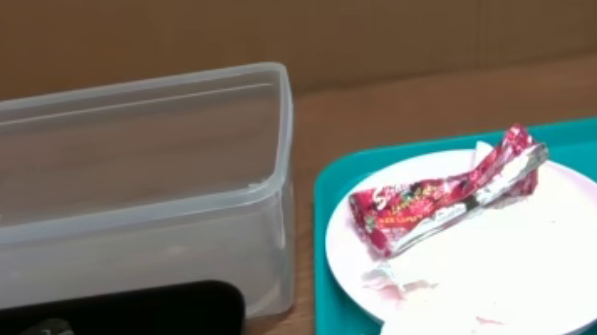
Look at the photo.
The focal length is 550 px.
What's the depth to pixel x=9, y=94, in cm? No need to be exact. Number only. 66
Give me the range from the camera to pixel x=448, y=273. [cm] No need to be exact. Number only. 33
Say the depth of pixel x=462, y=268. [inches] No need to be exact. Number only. 13
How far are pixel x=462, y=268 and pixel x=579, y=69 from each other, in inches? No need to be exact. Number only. 14
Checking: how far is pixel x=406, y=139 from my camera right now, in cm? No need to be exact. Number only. 49
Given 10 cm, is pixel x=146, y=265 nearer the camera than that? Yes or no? no
